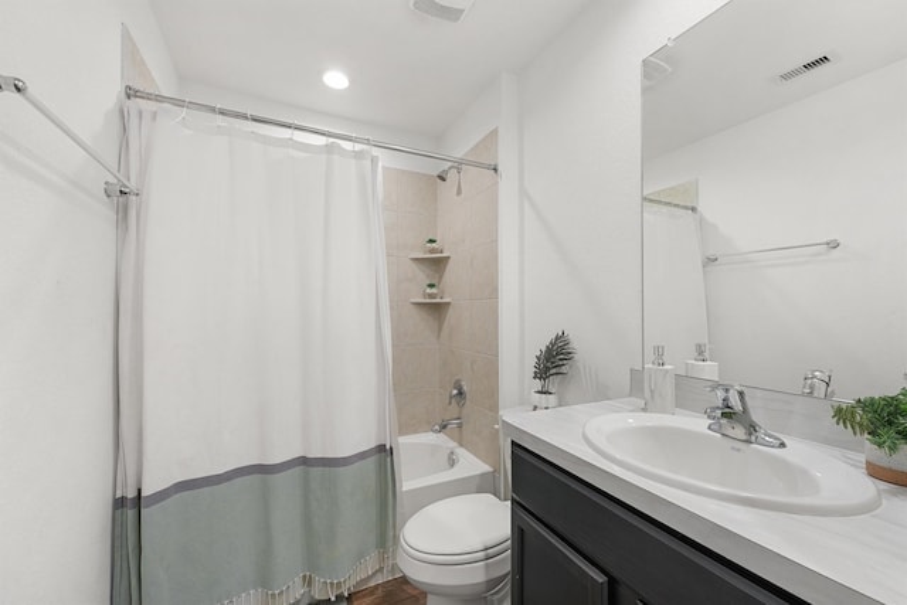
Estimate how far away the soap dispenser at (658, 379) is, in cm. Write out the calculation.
Edges: (658, 345), (658, 413)
Physical span ≈ 19.7 cm
Span in pixels = 413 - 345 = 68 px
Focal length ≈ 370 px
Distance = focal length * physical span / span in pixels = 370 * 19.7 / 68 = 107.2 cm
